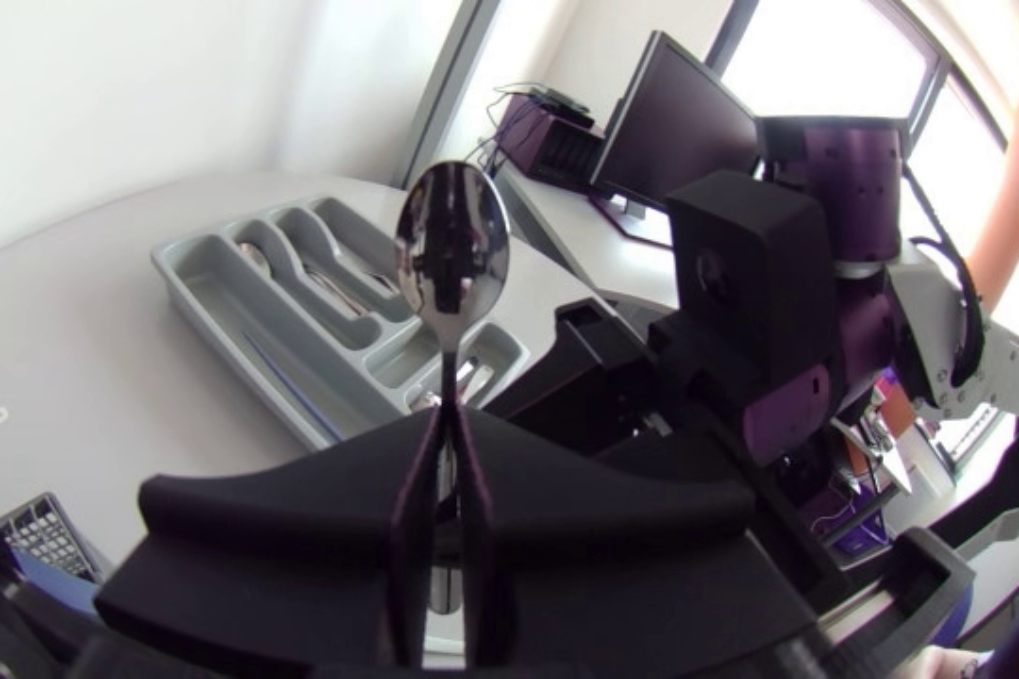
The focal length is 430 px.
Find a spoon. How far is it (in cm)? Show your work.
Location: (451, 234)
Edges: (401, 289), (504, 278)
Span in the image = √((504 − 401)² + (289 − 278)²) = 104 px
True span ≈ 2.6 cm
Distance from the camera = focal length × true span / span in the image = 430 × 2.6 / 104 = 10.8 cm
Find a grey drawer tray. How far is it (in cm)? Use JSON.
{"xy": [338, 366], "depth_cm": 38.5}
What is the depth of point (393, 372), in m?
0.44
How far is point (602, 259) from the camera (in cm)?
93.0
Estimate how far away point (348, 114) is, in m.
0.88
